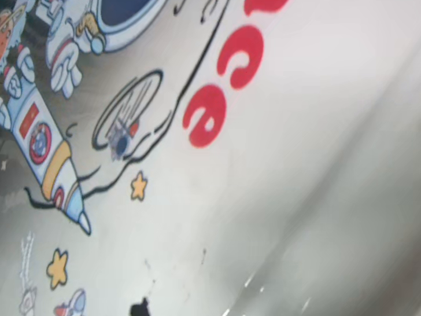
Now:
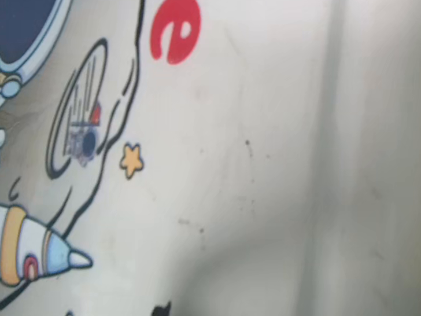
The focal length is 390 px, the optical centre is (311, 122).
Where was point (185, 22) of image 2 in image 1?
moved
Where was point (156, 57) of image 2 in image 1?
moved
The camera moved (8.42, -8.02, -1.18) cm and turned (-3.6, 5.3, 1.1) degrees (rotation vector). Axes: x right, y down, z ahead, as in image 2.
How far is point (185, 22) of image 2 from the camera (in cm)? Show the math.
Match in image 1: it moved, so can't triangulate
Depth by eye ~ 10.9 cm
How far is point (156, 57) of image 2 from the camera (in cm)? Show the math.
Match in image 1: it moved, so can't triangulate
Depth by eye ~ 11.4 cm
